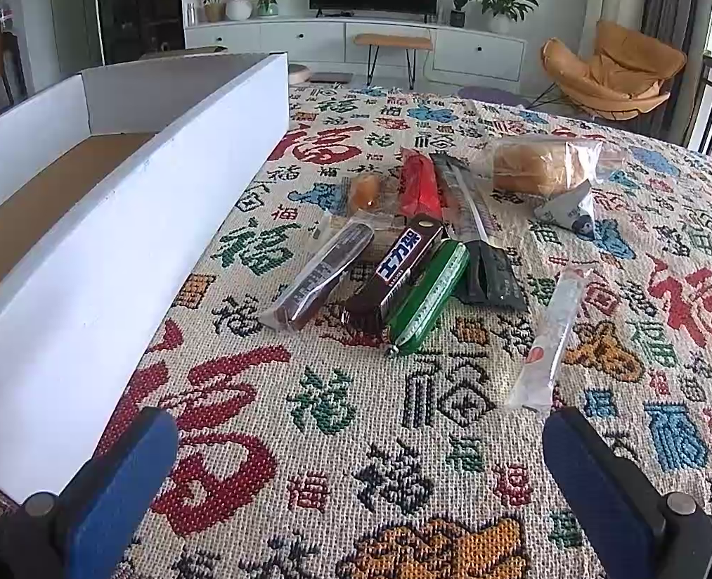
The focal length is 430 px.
the bagged bread roll located at (x=545, y=164) camera depth: 0.338 meters
camera proximity the flat black pouch located at (x=493, y=274) vs the spot at pixel (x=276, y=167): the flat black pouch located at (x=493, y=274)
depth at the red packet located at (x=419, y=182): 0.360 meters
range to the long white box located at (x=92, y=252): 0.180 meters
the brown chocolate bar located at (x=399, y=266) distance from lens: 0.275 meters
the small grey packet located at (x=566, y=210)-the green stick pack located at (x=427, y=295) closer to camera: the green stick pack
